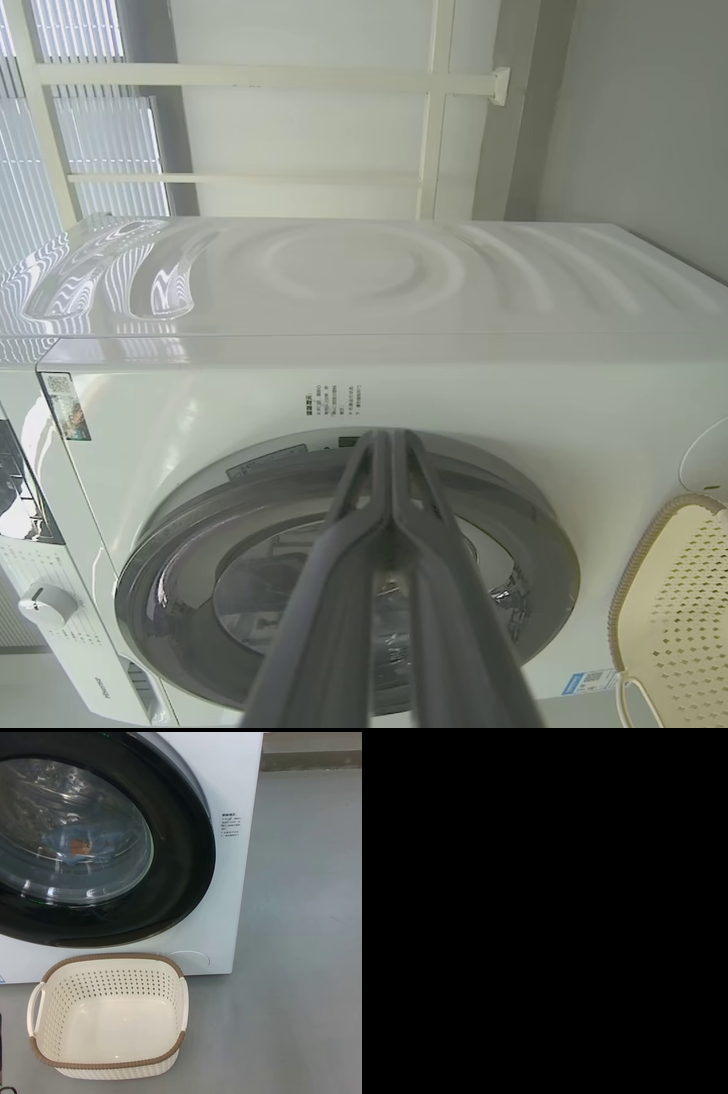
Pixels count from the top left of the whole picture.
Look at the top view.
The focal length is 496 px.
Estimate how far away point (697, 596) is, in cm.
58.6
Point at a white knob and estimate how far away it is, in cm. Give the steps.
Location: (47, 607)
Opposite edges: (27, 591), (69, 618)
Span in pixels = √((69 - 27)² + (618 - 591)²) = 50 px
Actual span ≈ 5.3 cm
Distance from the camera = focal length · actual span / span in pixels = 496 · 5.3 / 50 = 52.6 cm
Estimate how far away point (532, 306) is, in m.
0.501
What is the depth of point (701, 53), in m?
0.608
